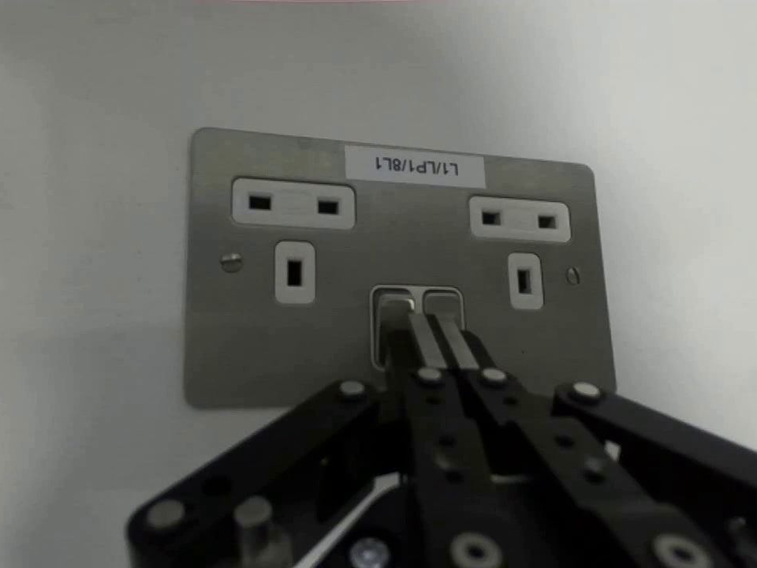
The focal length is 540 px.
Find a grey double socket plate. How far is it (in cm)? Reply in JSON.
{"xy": [269, 347], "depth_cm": 16.2}
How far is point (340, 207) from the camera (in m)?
0.175
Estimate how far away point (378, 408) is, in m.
0.119
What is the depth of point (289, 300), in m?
0.166
